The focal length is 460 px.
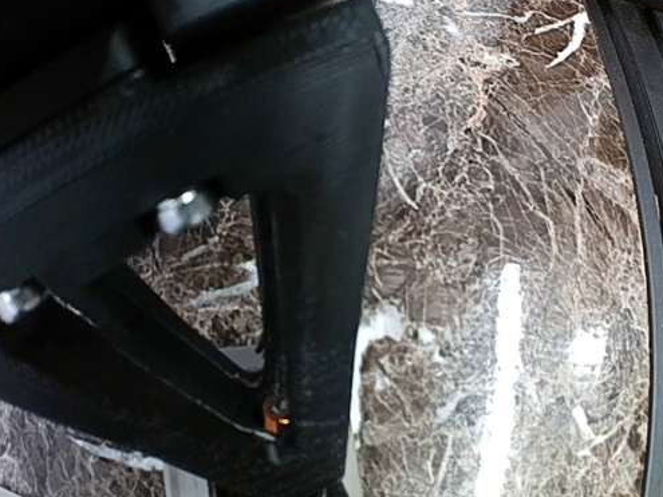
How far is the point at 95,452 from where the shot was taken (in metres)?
0.119

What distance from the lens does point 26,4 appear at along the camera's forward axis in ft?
0.086

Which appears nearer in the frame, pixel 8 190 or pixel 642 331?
pixel 8 190

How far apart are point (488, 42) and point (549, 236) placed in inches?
3.65

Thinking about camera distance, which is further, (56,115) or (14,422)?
(14,422)

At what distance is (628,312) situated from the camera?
5.16 inches

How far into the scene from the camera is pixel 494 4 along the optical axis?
0.625ft

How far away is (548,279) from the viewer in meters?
0.137

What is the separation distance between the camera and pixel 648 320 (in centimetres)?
12.9

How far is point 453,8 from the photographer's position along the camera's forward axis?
0.621ft

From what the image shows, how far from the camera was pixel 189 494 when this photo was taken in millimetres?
100

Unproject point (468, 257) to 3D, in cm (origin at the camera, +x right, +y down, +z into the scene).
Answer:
(4.3, 0.3, 14.1)

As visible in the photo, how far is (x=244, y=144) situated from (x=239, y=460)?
52 millimetres

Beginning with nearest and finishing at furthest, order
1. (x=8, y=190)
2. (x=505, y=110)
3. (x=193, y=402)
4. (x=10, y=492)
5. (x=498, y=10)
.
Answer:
(x=8, y=190) < (x=193, y=402) < (x=10, y=492) < (x=505, y=110) < (x=498, y=10)

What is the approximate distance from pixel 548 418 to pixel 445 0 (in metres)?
0.181

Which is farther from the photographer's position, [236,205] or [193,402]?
[236,205]

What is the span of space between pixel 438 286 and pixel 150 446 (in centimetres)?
10.0

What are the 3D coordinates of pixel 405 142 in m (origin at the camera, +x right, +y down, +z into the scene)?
(0.026, -0.037, 0.159)

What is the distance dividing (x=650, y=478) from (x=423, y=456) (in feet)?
0.255

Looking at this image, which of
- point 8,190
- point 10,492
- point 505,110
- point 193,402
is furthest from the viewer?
point 505,110

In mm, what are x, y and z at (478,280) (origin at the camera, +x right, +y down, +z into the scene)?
(46, 10, 138)

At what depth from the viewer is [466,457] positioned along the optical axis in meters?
0.117
